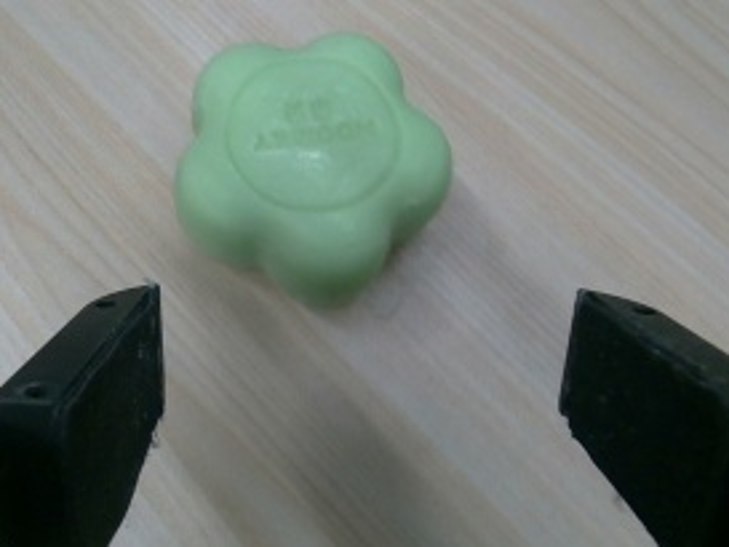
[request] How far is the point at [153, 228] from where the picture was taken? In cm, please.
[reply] 15.4 cm.
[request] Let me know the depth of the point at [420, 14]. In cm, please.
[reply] 18.7 cm.
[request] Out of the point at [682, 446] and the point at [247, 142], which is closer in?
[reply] The point at [682, 446].
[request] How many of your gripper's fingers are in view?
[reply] Two of my gripper's fingers are in view.
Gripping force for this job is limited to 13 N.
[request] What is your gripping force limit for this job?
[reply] My gripping force limit is 13 N.
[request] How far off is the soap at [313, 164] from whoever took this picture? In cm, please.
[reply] 12.7 cm.
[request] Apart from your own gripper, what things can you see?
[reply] A green soap-like object, a wood-grain surface
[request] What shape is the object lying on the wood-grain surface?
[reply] Like a rounded five-petalled flower
